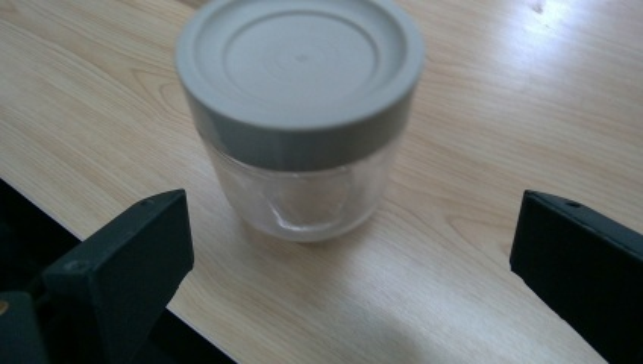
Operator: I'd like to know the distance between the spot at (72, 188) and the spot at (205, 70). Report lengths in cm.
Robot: Roughly 13.1cm
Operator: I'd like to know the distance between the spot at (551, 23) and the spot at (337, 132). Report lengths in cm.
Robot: Roughly 28.1cm
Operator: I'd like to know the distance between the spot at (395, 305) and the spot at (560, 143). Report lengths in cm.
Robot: Roughly 14.5cm
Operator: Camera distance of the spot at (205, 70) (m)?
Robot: Roughly 0.099m
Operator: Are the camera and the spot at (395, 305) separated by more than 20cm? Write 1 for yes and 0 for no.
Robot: 0
